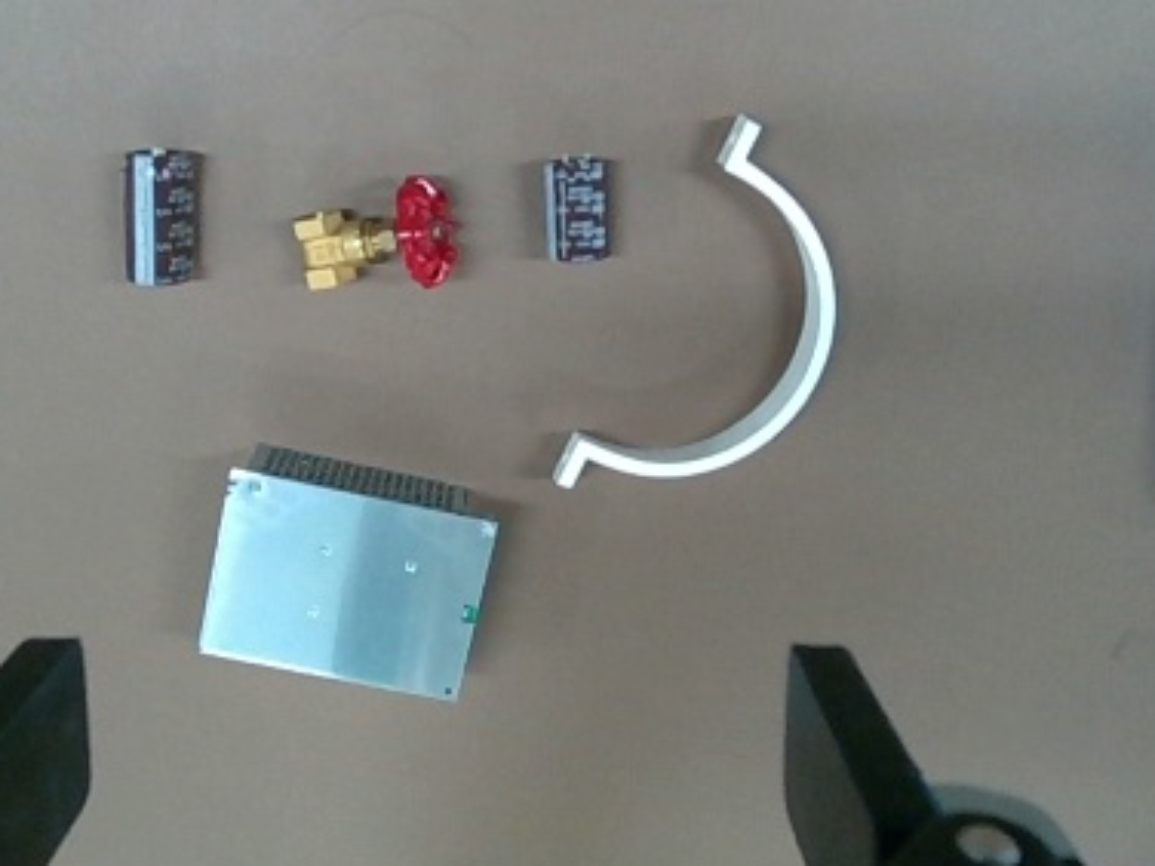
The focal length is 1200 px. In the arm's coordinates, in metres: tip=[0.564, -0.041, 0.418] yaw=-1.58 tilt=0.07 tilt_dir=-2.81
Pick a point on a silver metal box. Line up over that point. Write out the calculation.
Silver metal box: at (348, 566)
Where the gripper would land: (469, 253)
Offset right in the picture ≈ -0.062 m
Offset up in the picture ≈ -0.147 m
Picture right, in the arm's axes = (cos(yaw), sin(yaw)) = (cos(-1.58), sin(-1.58)) = (-0.009, -1.000)
Picture up, in the arm's axes = (-sin(yaw), cos(yaw)) = (1.000, -0.009)
Move = offset right × picture right + offset up × picture up = -0.062 × (-0.009, -1.000) + (-0.147) × (1.000, -0.009) = (-0.146, 0.063) m
Target = tip + move = (0.564, -0.041) + (-0.146, 0.063) = (0.418, 0.022) m
Length of the move = √((-0.146)² + 0.063²) = 0.159 m
Lined up already (within 0.02 m)? 0.159 ≥ 0.02, so no
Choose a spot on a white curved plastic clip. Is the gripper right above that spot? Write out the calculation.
White curved plastic clip: at (769, 416)
Where the gripper would land: (469, 253)
Offset right in the picture ≈ 0.144 m
Offset up in the picture ≈ -0.080 m
Picture right, in the arm's axes = (cos(yaw), sin(yaw)) = (cos(-1.58), sin(-1.58)) = (-0.009, -1.000)
Picture up, in the arm's axes = (-sin(yaw), cos(yaw)) = (1.000, -0.009)
Move = offset right × picture right + offset up × picture up = 0.144 × (-0.009, -1.000) + (-0.080) × (1.000, -0.009) = (-0.081, -0.143) m
Target = tip + move = (0.564, -0.041) + (-0.081, -0.143) = (0.483, -0.184) m
Length of the move = √((-0.081)² + (-0.143)²) = 0.164 m
Lined up (within 0.02 m)? 0.164 ≥ 0.02, so no
